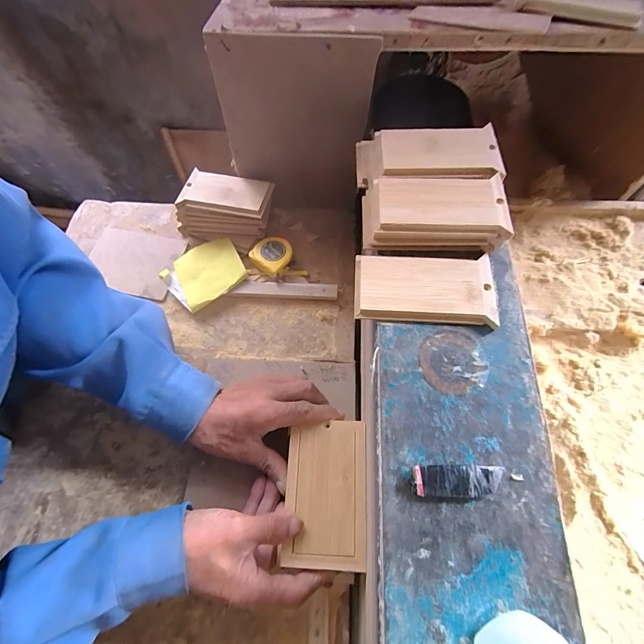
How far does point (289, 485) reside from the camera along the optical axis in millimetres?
331

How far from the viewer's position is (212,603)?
0.340 meters

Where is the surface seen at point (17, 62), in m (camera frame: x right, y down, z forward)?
(-0.903, -0.770, 1.015)

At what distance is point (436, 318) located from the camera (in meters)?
0.300

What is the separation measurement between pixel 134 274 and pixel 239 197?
0.628 ft

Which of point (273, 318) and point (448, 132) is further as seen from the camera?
point (273, 318)

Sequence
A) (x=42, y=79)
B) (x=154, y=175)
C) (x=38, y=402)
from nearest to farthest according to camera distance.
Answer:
1. (x=38, y=402)
2. (x=42, y=79)
3. (x=154, y=175)

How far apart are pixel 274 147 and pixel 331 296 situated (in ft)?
0.711

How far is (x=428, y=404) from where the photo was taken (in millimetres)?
273

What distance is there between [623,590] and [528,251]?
39.6cm

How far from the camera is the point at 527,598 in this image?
0.728ft

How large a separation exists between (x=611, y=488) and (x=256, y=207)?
1.718 feet

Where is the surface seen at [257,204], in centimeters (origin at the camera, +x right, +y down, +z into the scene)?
(-8.7, -15.7, 45.9)

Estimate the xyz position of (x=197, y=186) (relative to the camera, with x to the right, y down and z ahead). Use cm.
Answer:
(-17.5, -19.2, 48.3)

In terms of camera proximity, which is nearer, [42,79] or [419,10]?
[419,10]

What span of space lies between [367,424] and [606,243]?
0.447 meters

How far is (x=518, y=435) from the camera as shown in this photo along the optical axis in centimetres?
26.3

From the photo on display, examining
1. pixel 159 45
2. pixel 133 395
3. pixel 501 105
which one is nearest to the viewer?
pixel 133 395

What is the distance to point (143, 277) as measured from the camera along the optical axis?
0.492 metres

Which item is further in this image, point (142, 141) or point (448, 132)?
point (142, 141)

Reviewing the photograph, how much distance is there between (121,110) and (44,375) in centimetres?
118.2

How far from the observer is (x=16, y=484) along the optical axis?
1.269 ft

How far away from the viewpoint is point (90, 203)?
1.812 ft
